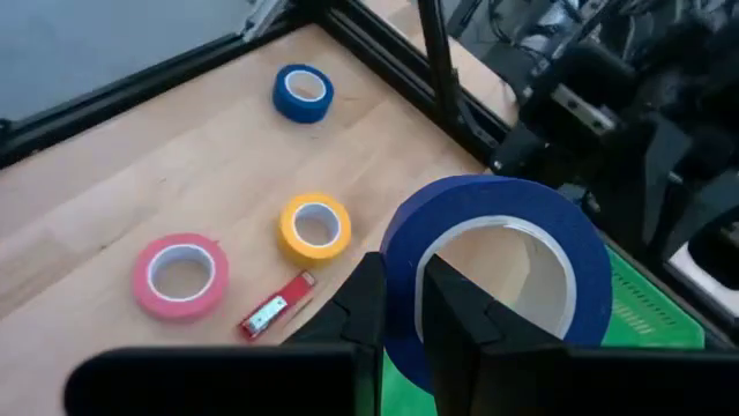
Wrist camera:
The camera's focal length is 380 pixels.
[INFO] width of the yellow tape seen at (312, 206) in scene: 6 cm.
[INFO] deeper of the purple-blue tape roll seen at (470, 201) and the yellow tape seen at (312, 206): The yellow tape.
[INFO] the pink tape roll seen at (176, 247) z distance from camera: 27 cm.
